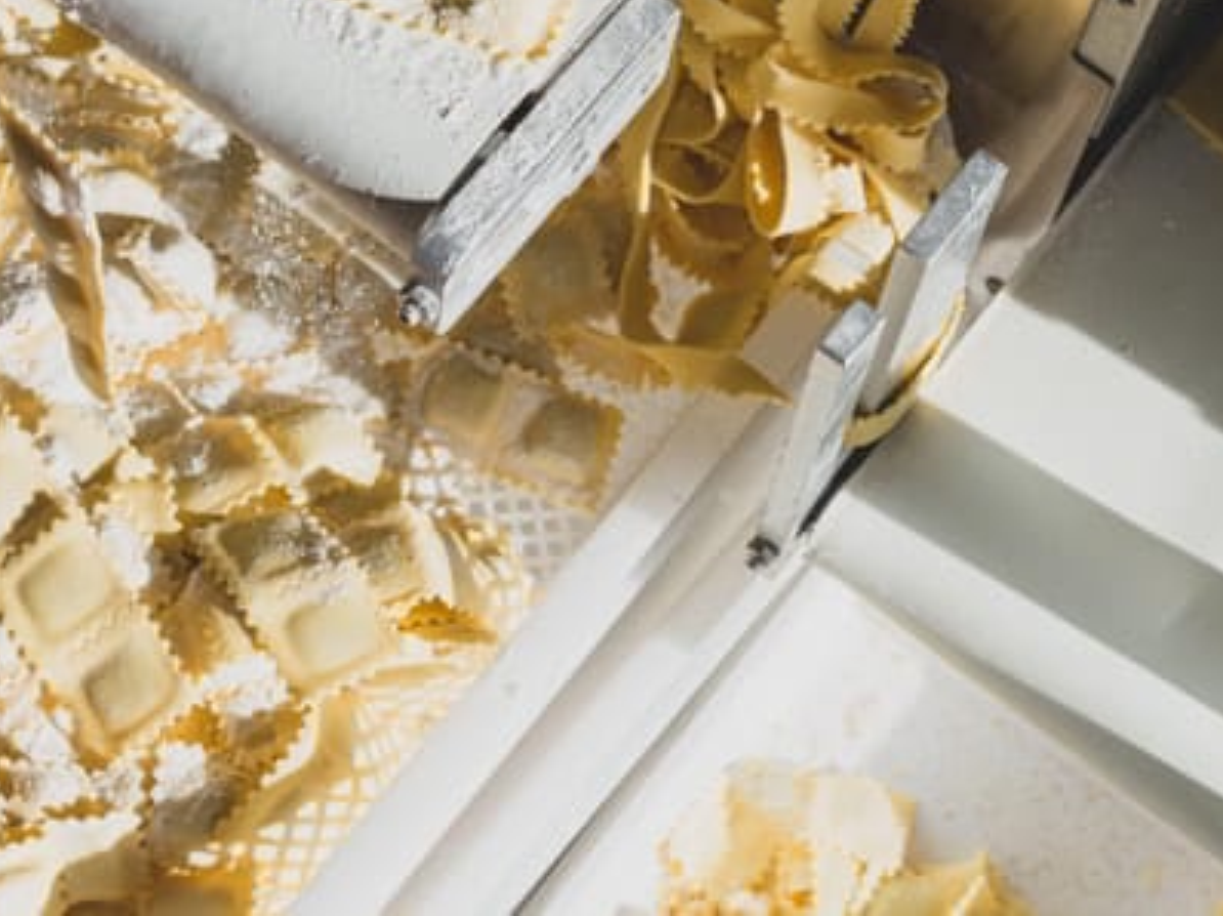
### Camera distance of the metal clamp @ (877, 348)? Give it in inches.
50.3 in

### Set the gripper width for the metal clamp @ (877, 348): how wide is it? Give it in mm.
32 mm

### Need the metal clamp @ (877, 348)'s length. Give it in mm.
155 mm

